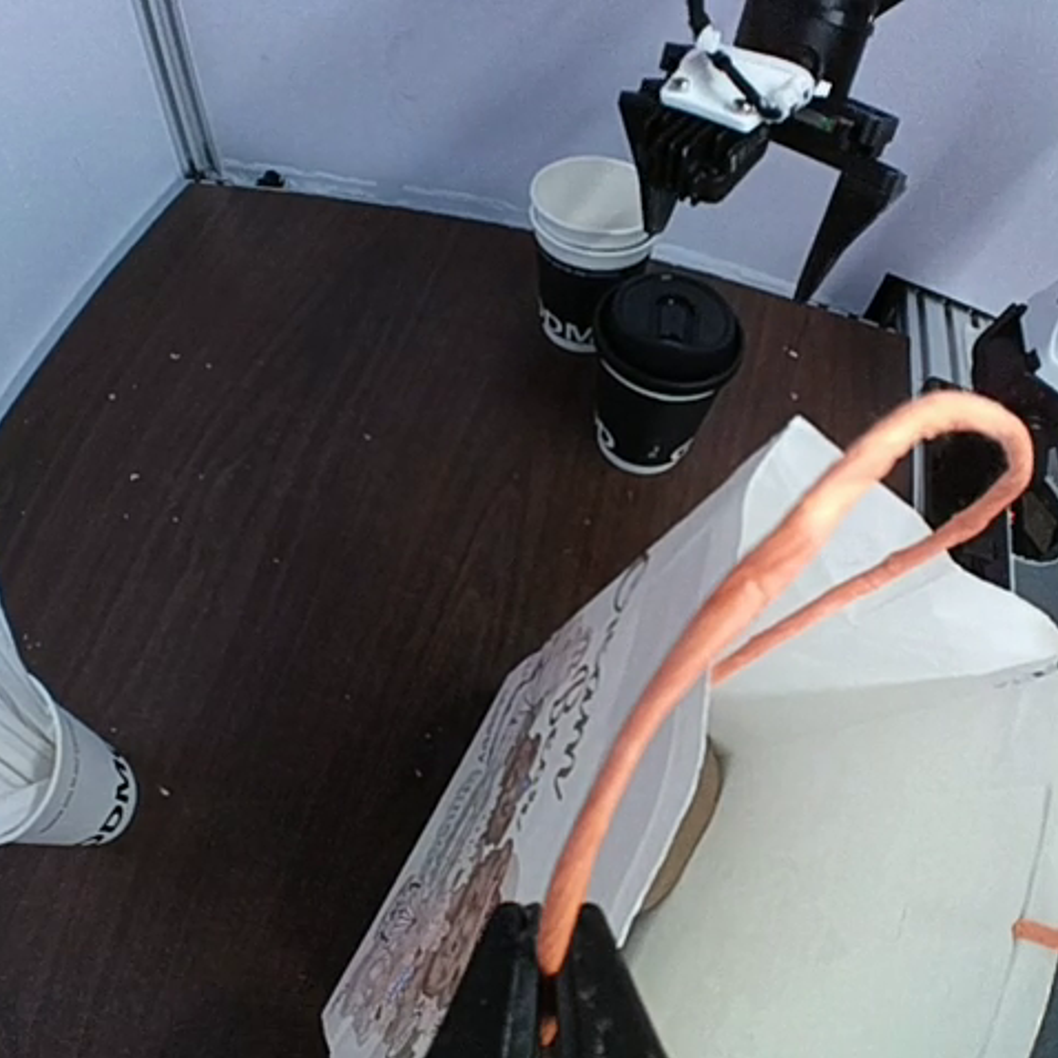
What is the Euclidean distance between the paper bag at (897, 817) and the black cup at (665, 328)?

28.0 cm

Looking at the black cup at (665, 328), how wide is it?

7.5 cm

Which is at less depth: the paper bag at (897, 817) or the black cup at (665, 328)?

The paper bag

